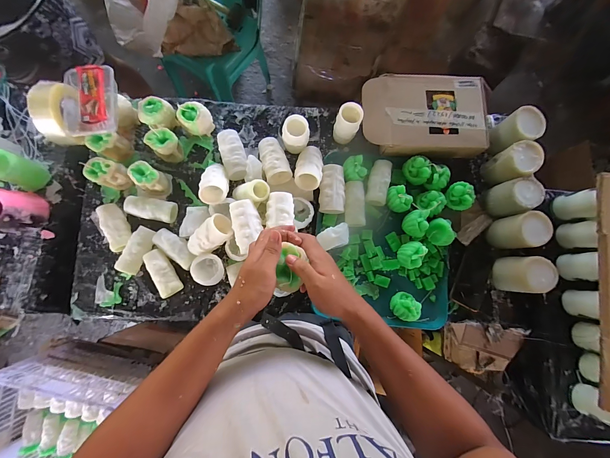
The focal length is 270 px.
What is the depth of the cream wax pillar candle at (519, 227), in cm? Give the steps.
Edge pixels: (487, 241), (552, 224)
Physical size ≈ 16.6 cm
Apparent size = √((552 - 487)² + (241 - 224)²) = 67 px
Distance from the camera = focal length × physical size / apparent size = 270 × 16.6 / 67 = 66.9 cm
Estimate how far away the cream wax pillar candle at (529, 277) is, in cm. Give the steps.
Edge pixels: (491, 274), (559, 275)
Physical size ≈ 16.4 cm
Apparent size = √((559 - 491)² + (275 - 274)²) = 68 px
Distance from the camera = focal length × physical size / apparent size = 270 × 16.4 / 68 = 65.1 cm
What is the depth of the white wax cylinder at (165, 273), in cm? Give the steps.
Edge pixels: (150, 250), (173, 294)
Physical size ≈ 12.2 cm
Apparent size = √((173 - 150)² + (294 - 250)²) = 50 px
Distance from the camera = focal length × physical size / apparent size = 270 × 12.2 / 50 = 65.9 cm
